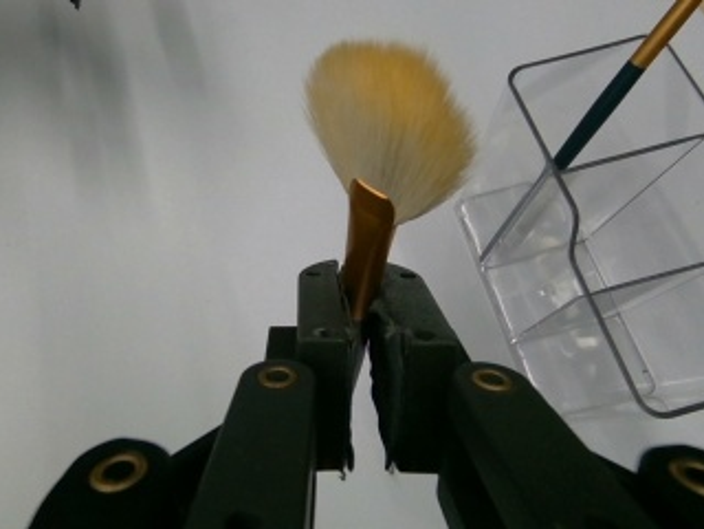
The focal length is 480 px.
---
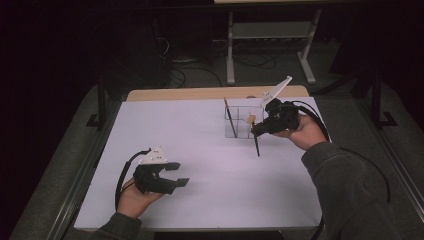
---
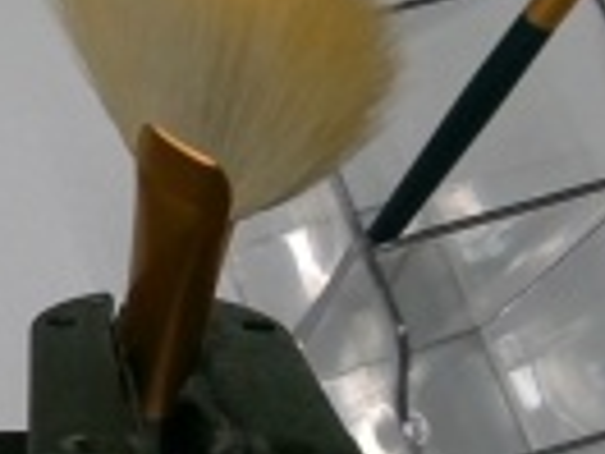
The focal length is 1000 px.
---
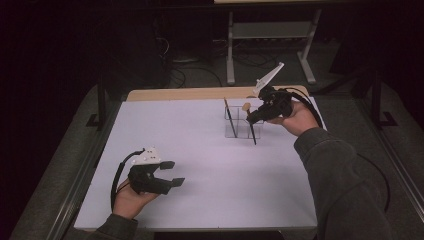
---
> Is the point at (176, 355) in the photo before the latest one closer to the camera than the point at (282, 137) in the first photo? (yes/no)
Yes
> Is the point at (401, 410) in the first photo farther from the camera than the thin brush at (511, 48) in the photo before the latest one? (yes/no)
No
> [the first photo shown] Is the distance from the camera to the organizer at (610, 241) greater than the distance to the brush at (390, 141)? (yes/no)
Yes
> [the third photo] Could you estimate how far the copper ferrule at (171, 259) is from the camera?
Around 8.7 cm
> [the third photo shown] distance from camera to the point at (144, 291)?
Around 9.0 cm
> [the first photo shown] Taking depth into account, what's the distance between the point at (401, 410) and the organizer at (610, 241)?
Around 21.5 cm
